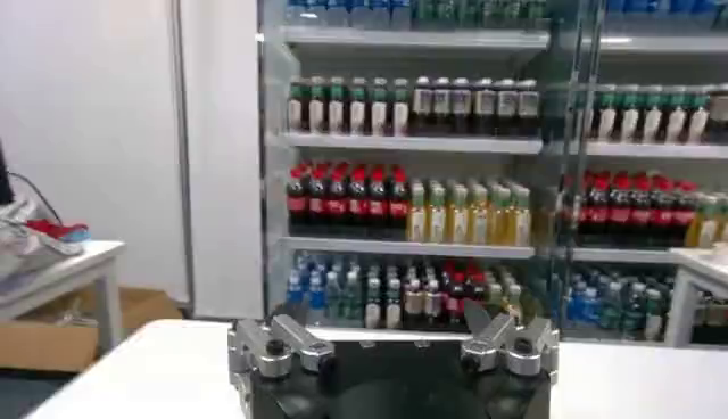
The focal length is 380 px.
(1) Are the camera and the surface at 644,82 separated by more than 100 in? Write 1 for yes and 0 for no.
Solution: 0
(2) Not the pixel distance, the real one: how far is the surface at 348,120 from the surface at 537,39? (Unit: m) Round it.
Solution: 0.67 m.
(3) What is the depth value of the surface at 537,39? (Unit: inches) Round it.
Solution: 48 in.
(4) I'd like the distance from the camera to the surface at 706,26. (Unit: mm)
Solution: 1241 mm.
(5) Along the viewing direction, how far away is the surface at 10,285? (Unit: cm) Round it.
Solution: 70 cm.
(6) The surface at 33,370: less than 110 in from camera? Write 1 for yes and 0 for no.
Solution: 1
